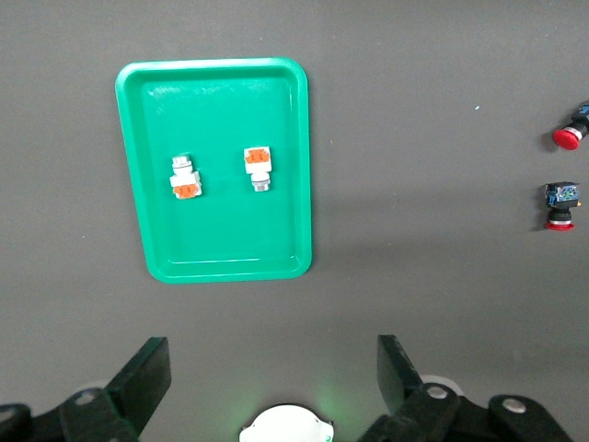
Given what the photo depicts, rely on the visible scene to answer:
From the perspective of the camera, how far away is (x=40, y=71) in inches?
19.65

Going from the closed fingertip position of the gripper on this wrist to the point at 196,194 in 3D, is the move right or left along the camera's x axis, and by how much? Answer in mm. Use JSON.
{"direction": "left", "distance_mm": 141}

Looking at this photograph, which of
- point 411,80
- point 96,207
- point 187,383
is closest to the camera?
point 411,80

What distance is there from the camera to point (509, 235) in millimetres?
606

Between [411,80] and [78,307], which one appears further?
[78,307]

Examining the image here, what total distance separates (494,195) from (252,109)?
0.413m

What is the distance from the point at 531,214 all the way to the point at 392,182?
248 mm

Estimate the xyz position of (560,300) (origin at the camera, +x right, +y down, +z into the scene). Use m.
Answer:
(0.485, 0.139, 0.651)

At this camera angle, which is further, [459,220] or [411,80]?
[459,220]

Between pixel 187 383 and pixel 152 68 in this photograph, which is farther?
pixel 187 383

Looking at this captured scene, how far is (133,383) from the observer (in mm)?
118

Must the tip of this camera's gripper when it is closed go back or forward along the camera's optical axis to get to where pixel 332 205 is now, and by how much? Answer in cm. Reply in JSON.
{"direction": "forward", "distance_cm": 41.4}

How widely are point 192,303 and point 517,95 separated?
2.036 feet

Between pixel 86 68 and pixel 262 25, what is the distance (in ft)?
0.841

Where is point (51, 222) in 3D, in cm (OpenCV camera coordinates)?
(-39.5, -0.4, 56.8)

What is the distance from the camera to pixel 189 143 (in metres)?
0.538

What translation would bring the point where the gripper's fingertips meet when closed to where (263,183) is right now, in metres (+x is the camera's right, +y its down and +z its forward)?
(-0.040, -0.124, 0.371)

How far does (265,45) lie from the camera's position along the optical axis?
1.642 feet

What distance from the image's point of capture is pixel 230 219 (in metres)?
0.578

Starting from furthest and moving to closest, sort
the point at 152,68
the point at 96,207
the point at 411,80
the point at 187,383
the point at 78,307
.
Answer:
the point at 187,383 > the point at 78,307 > the point at 96,207 > the point at 411,80 > the point at 152,68

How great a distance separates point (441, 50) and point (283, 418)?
0.683 metres

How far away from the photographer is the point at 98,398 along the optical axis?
105 millimetres

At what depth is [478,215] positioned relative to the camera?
593 mm

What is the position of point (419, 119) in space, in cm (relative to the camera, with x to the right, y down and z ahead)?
(18.5, -16.0, 54.0)

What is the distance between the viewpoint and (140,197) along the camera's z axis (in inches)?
20.98

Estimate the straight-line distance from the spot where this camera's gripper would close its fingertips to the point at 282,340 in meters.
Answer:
0.512

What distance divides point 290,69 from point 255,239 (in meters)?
0.265
